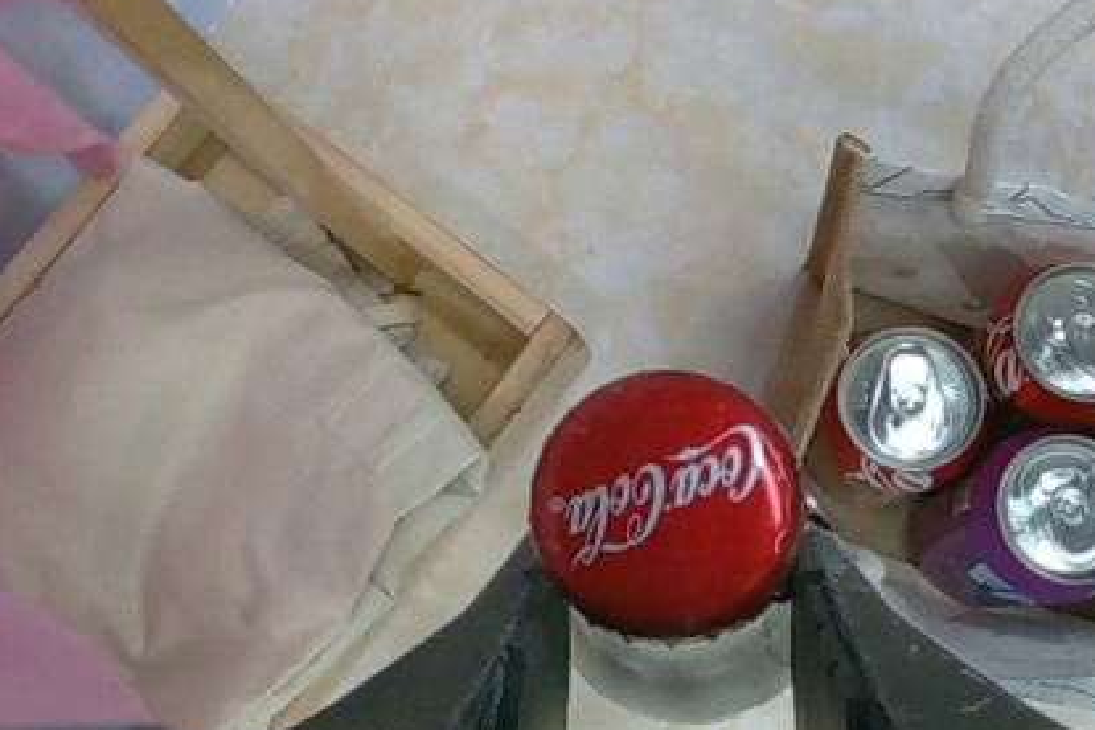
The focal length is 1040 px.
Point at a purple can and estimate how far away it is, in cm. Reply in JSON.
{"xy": [1043, 527], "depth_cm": 37.2}
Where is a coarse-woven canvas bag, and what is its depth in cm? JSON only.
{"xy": [913, 244], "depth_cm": 43.2}
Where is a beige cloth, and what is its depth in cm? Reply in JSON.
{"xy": [212, 469], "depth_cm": 43.4}
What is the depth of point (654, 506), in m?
0.107
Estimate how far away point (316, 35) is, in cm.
55.0
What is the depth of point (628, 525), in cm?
10.8
